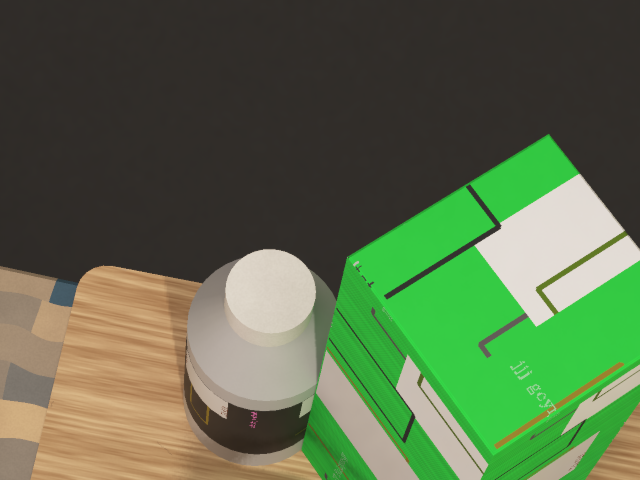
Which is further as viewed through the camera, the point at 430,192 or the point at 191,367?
the point at 430,192

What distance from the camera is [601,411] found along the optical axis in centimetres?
62.3

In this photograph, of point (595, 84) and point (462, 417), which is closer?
point (462, 417)

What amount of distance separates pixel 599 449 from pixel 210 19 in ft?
3.125

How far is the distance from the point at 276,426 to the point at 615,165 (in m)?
0.900

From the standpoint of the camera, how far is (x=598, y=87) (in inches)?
62.92

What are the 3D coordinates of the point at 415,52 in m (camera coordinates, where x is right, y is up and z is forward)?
(0.076, 0.149, 1.598)

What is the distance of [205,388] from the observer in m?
0.703

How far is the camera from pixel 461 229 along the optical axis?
59.3cm

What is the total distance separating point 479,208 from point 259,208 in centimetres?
94.1

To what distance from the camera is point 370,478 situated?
696mm

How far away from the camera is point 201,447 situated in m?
0.759

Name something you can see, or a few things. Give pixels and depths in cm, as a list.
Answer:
- bottle (255, 356): 67.8 cm

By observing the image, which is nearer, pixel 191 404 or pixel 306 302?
pixel 306 302

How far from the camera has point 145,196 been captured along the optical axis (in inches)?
60.23

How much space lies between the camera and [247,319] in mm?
663

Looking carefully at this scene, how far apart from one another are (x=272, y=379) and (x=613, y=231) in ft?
0.470

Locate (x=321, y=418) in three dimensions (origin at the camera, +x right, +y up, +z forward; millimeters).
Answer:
(1, -63, 710)
